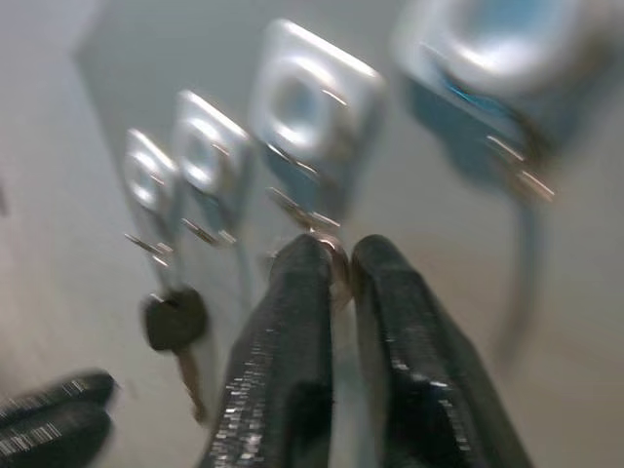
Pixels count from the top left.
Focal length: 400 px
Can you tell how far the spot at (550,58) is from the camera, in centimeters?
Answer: From the lens, the spot at (550,58) is about 7.9 cm away.
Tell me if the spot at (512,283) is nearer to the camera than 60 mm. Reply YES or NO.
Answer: NO
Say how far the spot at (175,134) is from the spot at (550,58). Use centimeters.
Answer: distance from the spot at (175,134) to the spot at (550,58) is roughly 15.9 cm
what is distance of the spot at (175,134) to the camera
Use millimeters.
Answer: Seen from the camera, the spot at (175,134) lies at a depth of 189 mm.
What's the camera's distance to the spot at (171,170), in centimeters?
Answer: The camera is separated from the spot at (171,170) by 20.0 cm.
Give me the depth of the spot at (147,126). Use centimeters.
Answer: In this image, the depth of the spot at (147,126) is roughly 20.6 cm.
